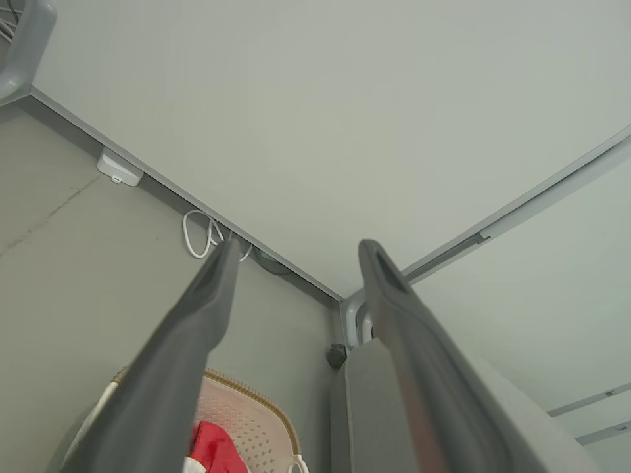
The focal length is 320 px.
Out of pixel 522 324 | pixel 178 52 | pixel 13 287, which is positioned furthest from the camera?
pixel 522 324

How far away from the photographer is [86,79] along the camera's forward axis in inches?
23.50

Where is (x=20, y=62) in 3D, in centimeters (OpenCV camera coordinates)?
(-55.8, -32.9, 56.0)

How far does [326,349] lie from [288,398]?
22.0cm

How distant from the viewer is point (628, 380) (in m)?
1.272

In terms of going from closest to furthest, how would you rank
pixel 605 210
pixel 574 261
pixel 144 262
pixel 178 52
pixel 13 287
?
pixel 13 287 < pixel 178 52 < pixel 144 262 < pixel 605 210 < pixel 574 261

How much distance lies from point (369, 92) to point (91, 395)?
0.695m

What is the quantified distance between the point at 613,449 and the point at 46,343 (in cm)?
182.5

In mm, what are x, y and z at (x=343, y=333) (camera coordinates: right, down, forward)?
(84, 285, 951)

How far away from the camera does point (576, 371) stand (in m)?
1.230

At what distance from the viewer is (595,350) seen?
1144mm

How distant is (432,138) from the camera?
0.677 meters

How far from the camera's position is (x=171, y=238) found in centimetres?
74.5

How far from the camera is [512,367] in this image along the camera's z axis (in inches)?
48.14

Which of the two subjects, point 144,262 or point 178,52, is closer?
point 178,52

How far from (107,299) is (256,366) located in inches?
13.17

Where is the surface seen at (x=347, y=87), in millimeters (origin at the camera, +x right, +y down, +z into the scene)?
(63, -288, 611)

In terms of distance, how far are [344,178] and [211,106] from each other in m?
0.321

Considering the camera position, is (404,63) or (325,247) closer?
(404,63)

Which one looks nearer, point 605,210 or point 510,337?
point 605,210

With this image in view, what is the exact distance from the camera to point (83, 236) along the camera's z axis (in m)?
0.592

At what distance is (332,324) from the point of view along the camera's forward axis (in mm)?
1013

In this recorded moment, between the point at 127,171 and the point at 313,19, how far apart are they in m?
0.522
